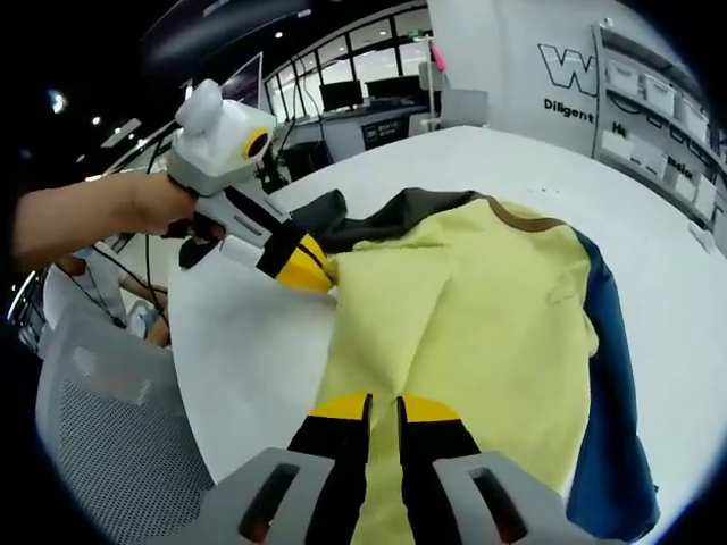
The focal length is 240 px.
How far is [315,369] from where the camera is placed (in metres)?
0.177

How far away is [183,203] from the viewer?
0.129 m

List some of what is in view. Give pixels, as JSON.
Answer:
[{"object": "blue sleeve", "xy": [613, 386]}, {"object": "grey mesh chair", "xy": [102, 432]}]

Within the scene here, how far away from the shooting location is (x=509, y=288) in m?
0.197

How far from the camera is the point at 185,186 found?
126mm

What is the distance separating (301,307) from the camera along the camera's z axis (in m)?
0.229

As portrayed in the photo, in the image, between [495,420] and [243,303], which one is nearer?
[495,420]

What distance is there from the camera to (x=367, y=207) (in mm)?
353

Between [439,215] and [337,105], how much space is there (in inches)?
112.49

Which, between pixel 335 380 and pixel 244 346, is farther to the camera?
pixel 244 346

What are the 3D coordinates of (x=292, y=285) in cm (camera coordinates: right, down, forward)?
(-6.7, 0.1, 18.4)

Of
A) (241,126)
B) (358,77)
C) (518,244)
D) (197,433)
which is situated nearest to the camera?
(241,126)

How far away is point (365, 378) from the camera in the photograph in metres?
0.143

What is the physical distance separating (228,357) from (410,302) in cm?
18.1

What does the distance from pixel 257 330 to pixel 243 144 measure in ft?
0.557

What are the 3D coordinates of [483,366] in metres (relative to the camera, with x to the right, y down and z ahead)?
(0.077, 0.059, 0.153)

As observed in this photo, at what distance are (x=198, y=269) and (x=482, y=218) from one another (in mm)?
439

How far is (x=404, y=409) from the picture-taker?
8.9 centimetres
